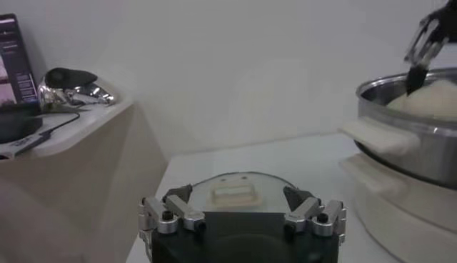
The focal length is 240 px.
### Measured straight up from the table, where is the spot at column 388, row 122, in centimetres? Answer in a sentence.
Relative to the table, the height of the spot at column 388, row 122 is 20.7 cm.

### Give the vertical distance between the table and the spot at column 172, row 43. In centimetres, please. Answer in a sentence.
The spot at column 172, row 43 is 32.4 cm above the table.

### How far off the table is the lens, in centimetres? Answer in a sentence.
The lens's height over the table is 33.1 cm.

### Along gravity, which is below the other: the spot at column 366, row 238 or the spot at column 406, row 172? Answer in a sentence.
Of the spot at column 366, row 238 and the spot at column 406, row 172, the spot at column 366, row 238 is lower.

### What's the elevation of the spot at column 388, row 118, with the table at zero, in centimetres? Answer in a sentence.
The spot at column 388, row 118 is 21.1 cm above the table.

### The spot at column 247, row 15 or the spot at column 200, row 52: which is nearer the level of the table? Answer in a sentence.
The one that's lower is the spot at column 200, row 52.

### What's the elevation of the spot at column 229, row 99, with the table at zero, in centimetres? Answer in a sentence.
The spot at column 229, row 99 is 15.1 cm above the table.

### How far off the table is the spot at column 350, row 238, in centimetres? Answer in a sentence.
Relative to the table, the height of the spot at column 350, row 238 is 0.0 cm.

